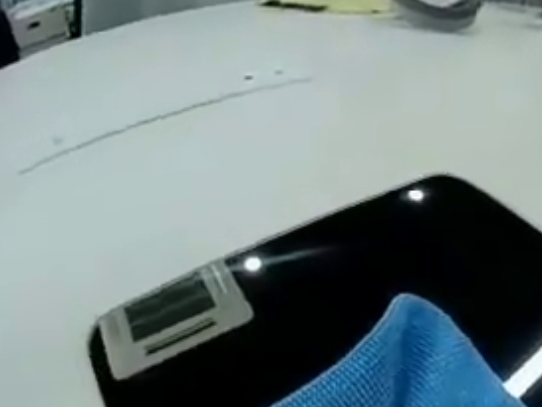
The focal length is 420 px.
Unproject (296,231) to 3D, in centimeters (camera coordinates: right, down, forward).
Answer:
(1.3, 1.4, 21.2)

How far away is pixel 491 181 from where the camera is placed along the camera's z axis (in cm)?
25.0

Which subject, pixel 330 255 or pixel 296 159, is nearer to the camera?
pixel 330 255

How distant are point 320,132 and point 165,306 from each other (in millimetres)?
188

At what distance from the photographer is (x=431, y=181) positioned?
0.242 metres

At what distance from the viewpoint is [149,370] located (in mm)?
154

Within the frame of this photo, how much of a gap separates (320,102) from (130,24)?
675mm

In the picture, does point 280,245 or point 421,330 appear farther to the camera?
point 280,245

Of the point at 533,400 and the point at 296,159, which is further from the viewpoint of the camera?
the point at 296,159

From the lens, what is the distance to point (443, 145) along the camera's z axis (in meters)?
0.292

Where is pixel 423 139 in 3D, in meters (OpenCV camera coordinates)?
(0.113, -0.050, 0.301)

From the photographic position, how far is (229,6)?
88.1 cm

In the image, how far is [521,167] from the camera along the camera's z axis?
26.4 centimetres

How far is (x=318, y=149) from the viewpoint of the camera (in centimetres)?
29.4

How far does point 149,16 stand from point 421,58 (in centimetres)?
71.4

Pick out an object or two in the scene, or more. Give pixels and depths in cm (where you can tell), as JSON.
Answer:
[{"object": "blue cleaning cloth", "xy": [413, 394], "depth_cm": 11.0}, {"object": "dark rectangular mirror", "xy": [404, 274]}]

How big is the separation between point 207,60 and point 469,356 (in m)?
0.473

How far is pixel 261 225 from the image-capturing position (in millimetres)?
229
